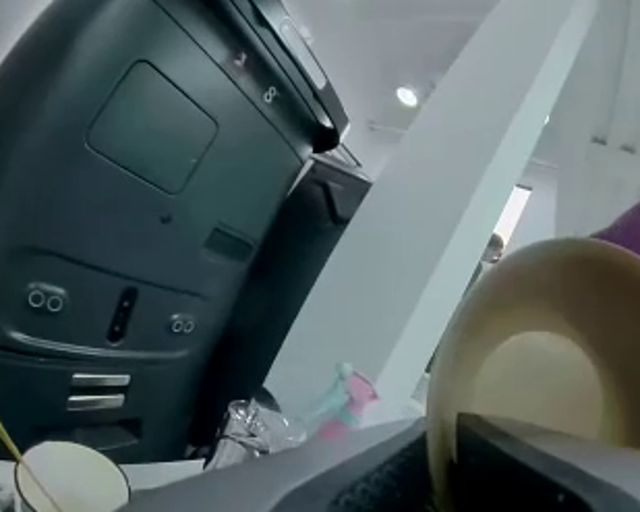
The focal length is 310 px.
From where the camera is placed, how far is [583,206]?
2324 millimetres

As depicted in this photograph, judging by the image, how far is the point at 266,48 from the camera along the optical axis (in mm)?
452

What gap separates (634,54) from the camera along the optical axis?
0.974 metres

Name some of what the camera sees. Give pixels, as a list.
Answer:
- bowl (585, 347)

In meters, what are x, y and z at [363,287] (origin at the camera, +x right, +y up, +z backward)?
(0.083, -0.061, -0.618)

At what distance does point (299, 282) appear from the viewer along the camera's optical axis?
877 millimetres

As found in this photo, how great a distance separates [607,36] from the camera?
1.007m

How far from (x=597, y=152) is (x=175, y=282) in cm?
274.4

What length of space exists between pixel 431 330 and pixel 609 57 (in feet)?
6.442

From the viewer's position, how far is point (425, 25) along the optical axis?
356.1 cm

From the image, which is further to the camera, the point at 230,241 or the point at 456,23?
the point at 456,23

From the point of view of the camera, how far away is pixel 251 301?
2.902ft

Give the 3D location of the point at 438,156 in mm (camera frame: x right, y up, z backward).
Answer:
(240, 218, -622)

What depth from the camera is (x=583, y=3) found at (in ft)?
1.906

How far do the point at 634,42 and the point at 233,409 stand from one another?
223.5 centimetres

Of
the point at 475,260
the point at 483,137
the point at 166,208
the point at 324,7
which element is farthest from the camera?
the point at 324,7

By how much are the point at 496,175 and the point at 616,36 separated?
5.287 feet

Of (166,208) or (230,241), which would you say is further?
(230,241)
